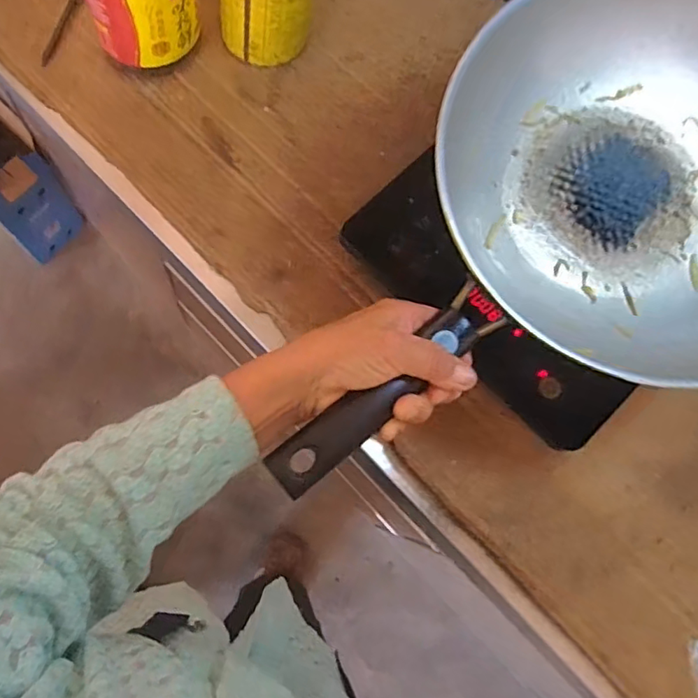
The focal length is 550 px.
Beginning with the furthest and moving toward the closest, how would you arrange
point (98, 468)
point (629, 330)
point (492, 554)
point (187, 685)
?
point (492, 554) > point (629, 330) > point (98, 468) > point (187, 685)

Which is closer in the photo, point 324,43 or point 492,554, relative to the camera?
point 492,554

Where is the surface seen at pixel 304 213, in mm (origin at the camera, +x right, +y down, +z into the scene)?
(-53, -142, 569)

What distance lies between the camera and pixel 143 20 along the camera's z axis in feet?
1.58

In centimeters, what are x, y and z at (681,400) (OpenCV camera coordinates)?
(30.2, 4.5, 60.7)

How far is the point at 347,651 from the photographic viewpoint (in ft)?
4.01

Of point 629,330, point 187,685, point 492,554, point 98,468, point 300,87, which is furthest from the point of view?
point 300,87

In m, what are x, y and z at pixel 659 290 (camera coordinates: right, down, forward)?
(0.241, -0.050, 0.510)

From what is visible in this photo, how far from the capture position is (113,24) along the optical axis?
19.02 inches

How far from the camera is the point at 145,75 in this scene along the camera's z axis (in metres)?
0.56

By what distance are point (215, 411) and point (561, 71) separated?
39.8cm

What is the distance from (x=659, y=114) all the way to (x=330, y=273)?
1.011 ft

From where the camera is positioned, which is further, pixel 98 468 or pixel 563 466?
pixel 563 466

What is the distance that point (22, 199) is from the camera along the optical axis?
101.5 centimetres

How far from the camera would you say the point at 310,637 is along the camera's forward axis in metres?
0.68

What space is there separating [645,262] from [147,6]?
1.609 feet

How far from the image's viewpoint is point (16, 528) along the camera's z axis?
11.09 inches

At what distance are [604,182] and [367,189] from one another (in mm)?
207

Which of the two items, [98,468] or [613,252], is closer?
[98,468]

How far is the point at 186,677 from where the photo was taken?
28.5 cm

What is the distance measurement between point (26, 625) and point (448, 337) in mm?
291

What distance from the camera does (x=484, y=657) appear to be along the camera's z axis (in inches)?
49.99

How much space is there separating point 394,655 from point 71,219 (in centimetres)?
123.3
